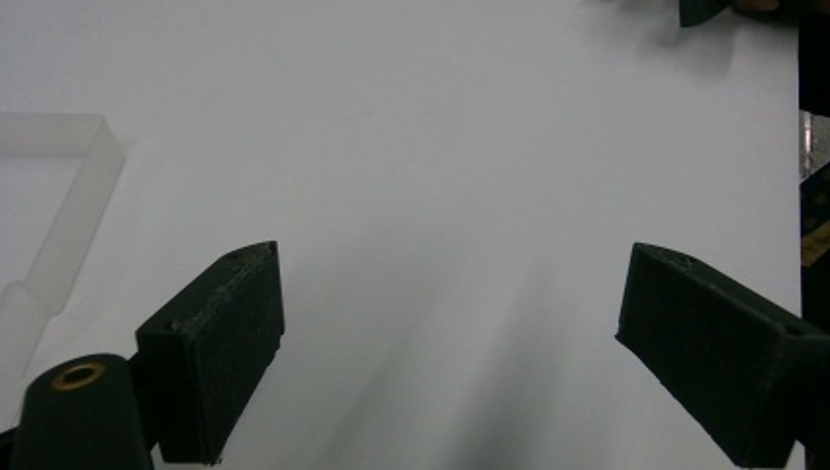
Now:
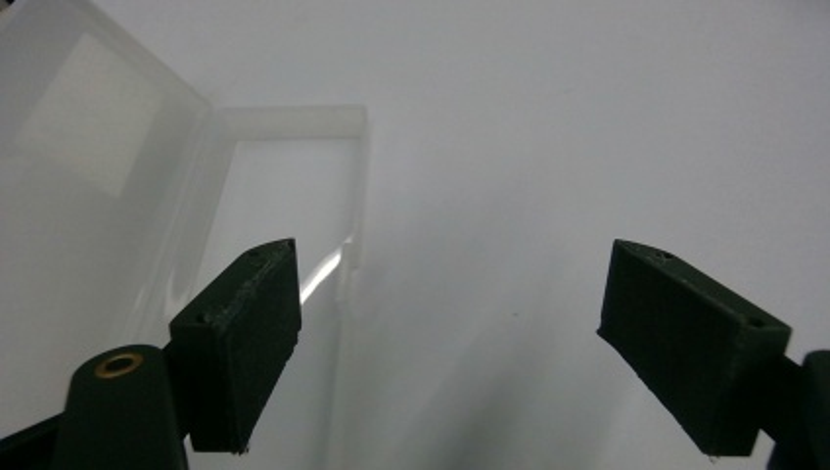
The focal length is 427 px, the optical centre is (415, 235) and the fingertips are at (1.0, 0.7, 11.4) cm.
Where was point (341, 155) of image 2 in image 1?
[54, 178]
